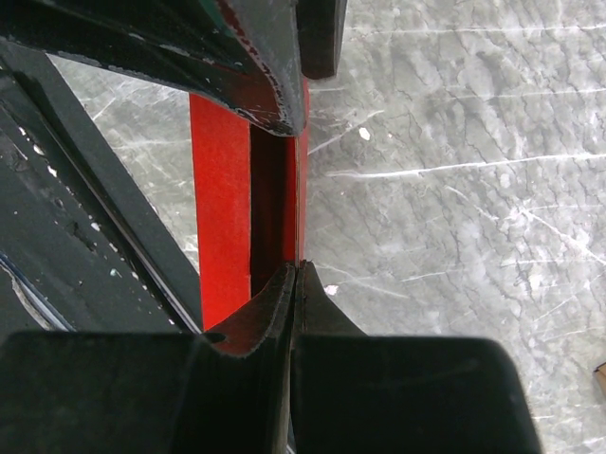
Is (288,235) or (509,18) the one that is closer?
(288,235)

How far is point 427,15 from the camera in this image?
0.20 m

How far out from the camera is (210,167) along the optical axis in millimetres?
131

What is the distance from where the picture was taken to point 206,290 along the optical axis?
148 mm

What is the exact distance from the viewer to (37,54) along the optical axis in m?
0.19

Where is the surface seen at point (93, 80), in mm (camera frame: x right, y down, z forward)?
(-111, -78, 198)

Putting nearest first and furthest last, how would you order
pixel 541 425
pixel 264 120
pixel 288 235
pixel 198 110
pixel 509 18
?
pixel 264 120
pixel 198 110
pixel 288 235
pixel 509 18
pixel 541 425

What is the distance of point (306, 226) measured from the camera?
23.8cm

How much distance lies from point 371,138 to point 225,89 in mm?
142

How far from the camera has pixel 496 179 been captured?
235mm

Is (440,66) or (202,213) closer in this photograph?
(202,213)

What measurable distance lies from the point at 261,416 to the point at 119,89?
197 mm

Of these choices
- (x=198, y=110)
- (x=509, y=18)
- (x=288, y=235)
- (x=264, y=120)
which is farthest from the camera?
(x=509, y=18)

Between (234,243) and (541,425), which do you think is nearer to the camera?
(234,243)

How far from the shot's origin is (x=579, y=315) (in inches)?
11.11

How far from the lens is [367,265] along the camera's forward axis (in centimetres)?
25.2

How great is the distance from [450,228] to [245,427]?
220 mm

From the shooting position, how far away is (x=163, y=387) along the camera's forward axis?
0.03m

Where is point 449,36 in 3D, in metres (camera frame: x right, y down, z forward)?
(0.081, -0.105, 0.201)

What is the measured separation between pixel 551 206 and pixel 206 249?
22.9cm

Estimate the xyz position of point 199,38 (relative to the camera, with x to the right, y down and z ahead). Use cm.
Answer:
(-2.0, -3.7, 7.2)

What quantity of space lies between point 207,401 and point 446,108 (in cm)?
21.9

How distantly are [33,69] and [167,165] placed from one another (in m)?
0.08
